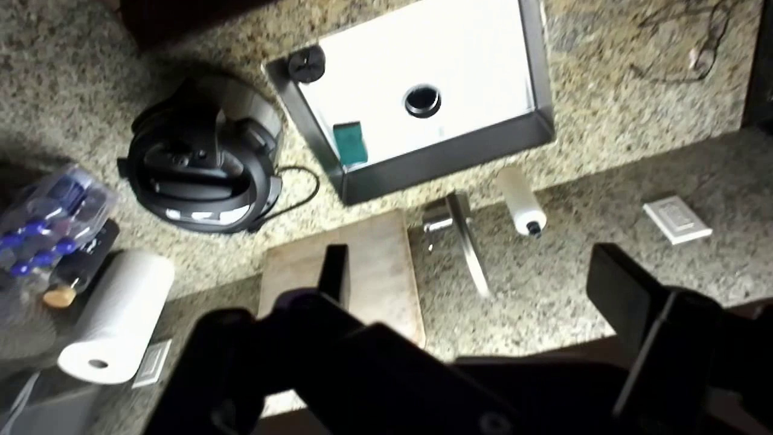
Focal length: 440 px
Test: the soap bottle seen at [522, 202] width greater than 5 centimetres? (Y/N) Y
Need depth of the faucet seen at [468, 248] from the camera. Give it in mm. Somewhere near 758 millimetres.
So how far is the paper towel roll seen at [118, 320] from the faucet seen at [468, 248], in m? About 0.808 metres.
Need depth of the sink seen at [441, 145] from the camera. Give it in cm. That's 116.1 centimetres.
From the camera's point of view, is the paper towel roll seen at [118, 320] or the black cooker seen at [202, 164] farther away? I think the paper towel roll.
